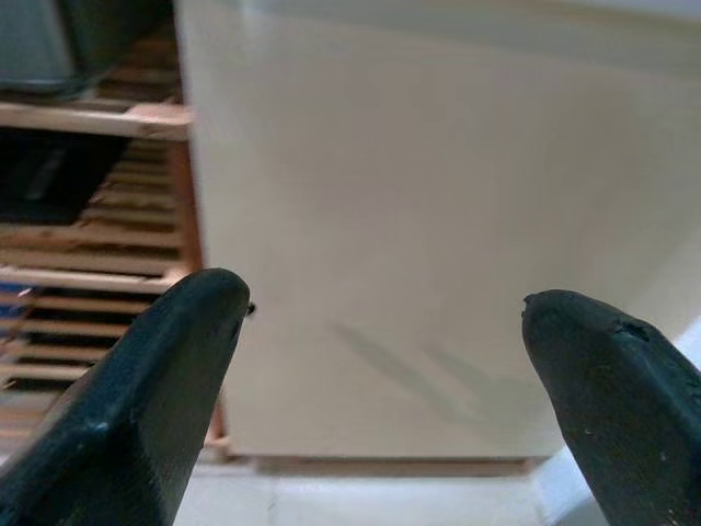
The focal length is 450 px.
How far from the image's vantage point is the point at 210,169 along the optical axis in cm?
33.5

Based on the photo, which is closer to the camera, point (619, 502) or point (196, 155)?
point (619, 502)

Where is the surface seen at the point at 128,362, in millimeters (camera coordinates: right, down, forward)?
(-32, 15, 63)

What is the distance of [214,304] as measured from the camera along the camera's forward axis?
0.279 ft

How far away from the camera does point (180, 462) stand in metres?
0.07

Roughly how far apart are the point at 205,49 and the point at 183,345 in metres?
0.26

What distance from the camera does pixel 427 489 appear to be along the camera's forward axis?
0.83 m

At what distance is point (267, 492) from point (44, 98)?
717 mm

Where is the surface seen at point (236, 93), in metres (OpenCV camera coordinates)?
(-0.077, -0.109, 0.297)

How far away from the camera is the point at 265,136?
31.8 centimetres

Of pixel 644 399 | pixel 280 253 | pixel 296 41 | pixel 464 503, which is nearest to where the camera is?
pixel 644 399

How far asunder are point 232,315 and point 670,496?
0.08 metres

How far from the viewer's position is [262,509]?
2.570 ft

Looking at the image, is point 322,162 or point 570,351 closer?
point 570,351

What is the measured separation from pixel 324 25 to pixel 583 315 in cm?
24.9

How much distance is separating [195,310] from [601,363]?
2.73 inches

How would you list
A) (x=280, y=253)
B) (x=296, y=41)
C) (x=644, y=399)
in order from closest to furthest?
(x=644, y=399), (x=296, y=41), (x=280, y=253)

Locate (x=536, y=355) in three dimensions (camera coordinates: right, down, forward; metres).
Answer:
(0.041, 0.022, 0.097)

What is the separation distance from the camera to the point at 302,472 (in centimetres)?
82.5

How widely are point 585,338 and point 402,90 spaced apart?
0.25 m

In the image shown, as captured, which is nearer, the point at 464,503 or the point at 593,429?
the point at 593,429

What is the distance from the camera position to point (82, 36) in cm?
36.2

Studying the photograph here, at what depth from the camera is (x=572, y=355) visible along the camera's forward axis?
8.2cm
